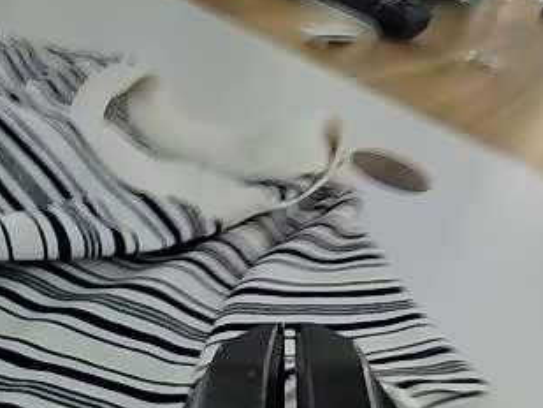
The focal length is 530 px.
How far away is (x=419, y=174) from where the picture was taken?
323mm

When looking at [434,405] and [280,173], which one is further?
[280,173]

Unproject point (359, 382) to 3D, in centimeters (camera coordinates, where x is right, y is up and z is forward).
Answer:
(1.2, -2.5, 7.2)

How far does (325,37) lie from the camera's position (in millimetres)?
526

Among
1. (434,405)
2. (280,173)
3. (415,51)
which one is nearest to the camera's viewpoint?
(434,405)

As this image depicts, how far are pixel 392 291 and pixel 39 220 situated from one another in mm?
133

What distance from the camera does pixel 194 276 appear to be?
0.19m

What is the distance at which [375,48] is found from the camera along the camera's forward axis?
0.56m

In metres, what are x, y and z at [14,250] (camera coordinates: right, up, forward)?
(-0.082, -0.015, 0.175)

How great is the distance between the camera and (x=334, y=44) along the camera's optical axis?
0.52 metres

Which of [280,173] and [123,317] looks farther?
[280,173]

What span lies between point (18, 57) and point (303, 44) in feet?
0.86

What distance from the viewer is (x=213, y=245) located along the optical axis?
0.21m

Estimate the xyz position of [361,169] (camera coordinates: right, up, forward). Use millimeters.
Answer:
(50, 19, 306)

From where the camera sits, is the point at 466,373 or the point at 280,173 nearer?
the point at 466,373

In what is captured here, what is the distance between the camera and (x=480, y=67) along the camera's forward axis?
2.061 feet

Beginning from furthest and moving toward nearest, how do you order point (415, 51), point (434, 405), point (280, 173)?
point (415, 51) → point (280, 173) → point (434, 405)

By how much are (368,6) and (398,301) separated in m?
0.53

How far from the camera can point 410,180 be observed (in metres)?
0.31

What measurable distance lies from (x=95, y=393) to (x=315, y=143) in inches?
7.76

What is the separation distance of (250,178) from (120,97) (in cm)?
7.7

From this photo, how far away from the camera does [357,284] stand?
0.21 m

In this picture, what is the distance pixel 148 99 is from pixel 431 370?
195 millimetres
